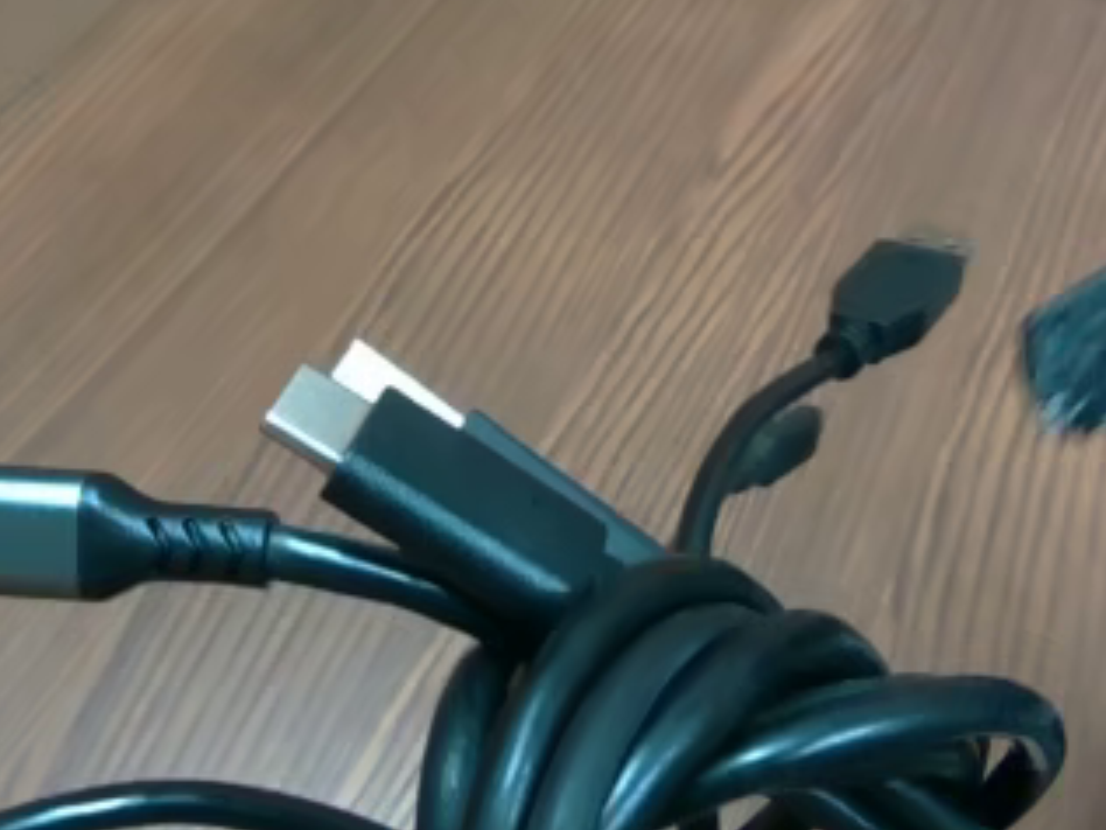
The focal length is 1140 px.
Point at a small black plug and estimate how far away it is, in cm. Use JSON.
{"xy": [897, 288], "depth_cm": 18.2}
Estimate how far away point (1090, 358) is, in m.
0.182
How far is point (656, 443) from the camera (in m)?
0.523
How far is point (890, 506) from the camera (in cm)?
50.6
